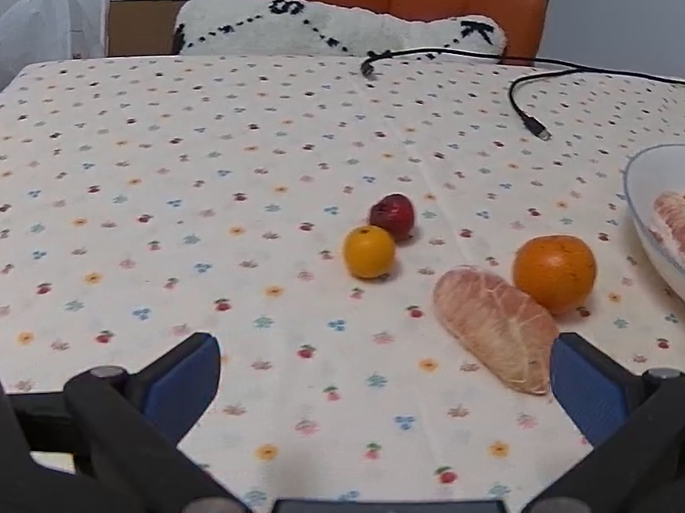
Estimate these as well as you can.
If the peeled pomelo segment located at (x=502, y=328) and the small red fruit located at (x=392, y=213) were both pushed rightward across the camera's view, which of the small red fruit located at (x=392, y=213) or the peeled pomelo segment would be in the lead? the peeled pomelo segment
Should a gripper that must stay clear of the small red fruit located at (x=392, y=213) avoid moving right from the peeled pomelo segment, as seen by the camera? no
Imagine arms parked at each side of the frame. Which arm, right or left, would need to stretch more to reach the larger orange mandarin located at (x=555, y=271)? left
Sliding the camera sideways to centre the larger orange mandarin located at (x=555, y=271), which way should it move, right or left? right
